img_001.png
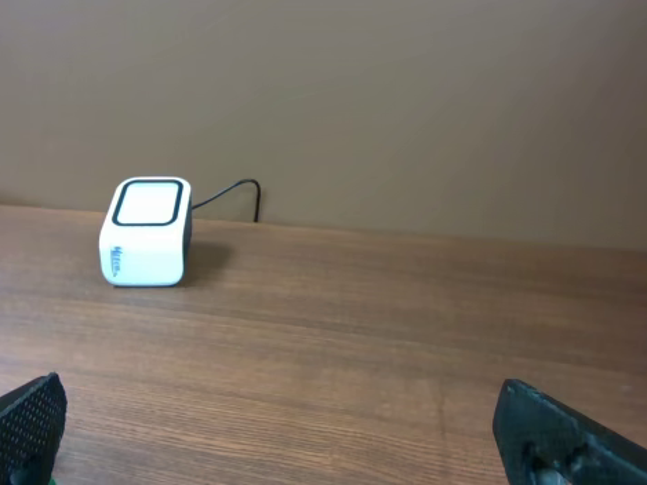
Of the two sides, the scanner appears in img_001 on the left.
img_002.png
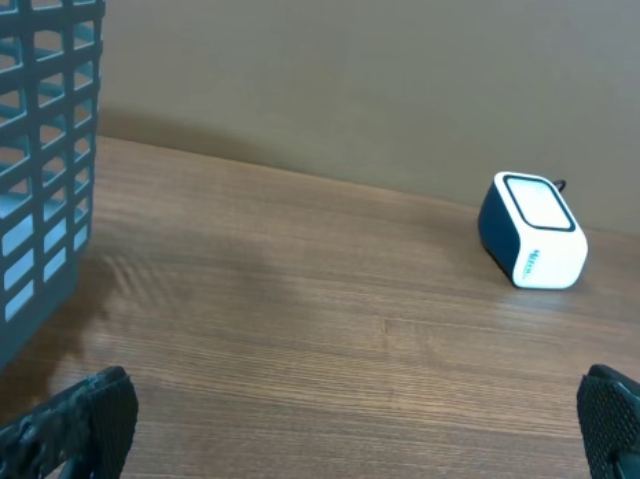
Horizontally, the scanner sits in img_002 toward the right.
